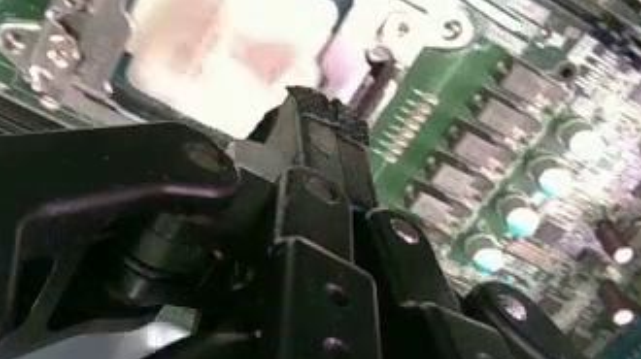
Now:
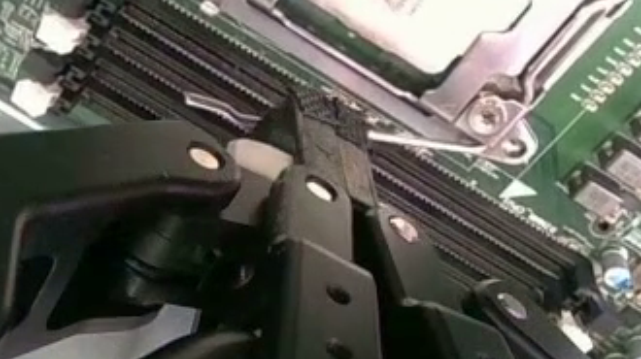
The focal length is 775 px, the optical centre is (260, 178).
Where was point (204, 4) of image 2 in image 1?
[45, 100]
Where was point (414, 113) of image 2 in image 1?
hidden
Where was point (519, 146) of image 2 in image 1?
hidden
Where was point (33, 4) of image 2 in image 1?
out of view
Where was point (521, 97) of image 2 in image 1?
hidden
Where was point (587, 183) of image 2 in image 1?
hidden
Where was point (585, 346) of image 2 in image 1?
out of view
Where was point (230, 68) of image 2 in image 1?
hidden
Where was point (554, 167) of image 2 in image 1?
hidden
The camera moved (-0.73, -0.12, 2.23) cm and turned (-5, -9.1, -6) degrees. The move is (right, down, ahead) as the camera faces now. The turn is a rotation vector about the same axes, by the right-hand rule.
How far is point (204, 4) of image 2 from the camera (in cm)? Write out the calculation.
In image 1: (45, 100)
Lens distortion: small
Without the rotation = (45, 100) rotated by (5, 9.1, 6) degrees = (183, 19)
Disparity in x = 183 - 204 = -21 px
Pixels from centre = 183 - 260 = -77 px
Depth = (focal length * move right - pixels from centre * move ahead) / disparity = (775 * (-0.73) - (-77) * 2.23) / (-21) = (-565.75 - (-171.71)) / (-21) = -394.04 / (-21) = 18.8 cm
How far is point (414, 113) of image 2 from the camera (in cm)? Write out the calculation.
In image 1: hidden, so can't triangulate
Depth ~ 18.6 cm
